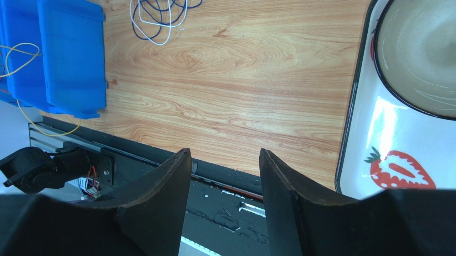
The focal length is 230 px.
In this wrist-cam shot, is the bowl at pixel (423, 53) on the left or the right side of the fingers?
Going by the photo, right.

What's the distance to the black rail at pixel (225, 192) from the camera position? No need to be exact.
Its depth is about 37 centimetres.

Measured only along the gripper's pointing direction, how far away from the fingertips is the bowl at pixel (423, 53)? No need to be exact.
11 centimetres or so.

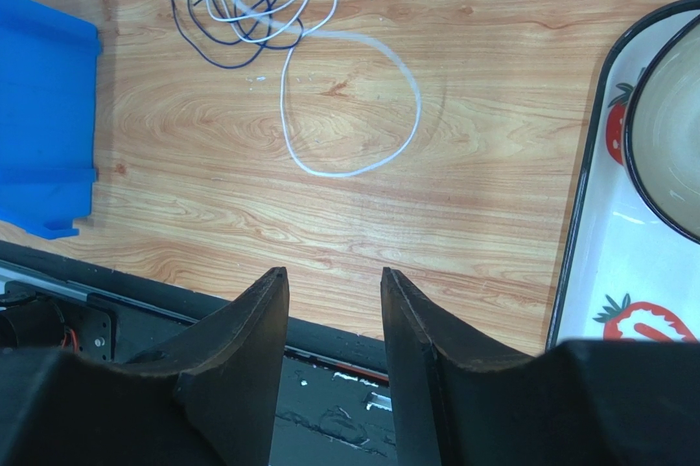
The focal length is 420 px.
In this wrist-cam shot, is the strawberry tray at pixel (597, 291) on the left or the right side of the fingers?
Going by the photo, right.

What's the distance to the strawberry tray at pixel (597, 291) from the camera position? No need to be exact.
Its depth is about 28 centimetres.

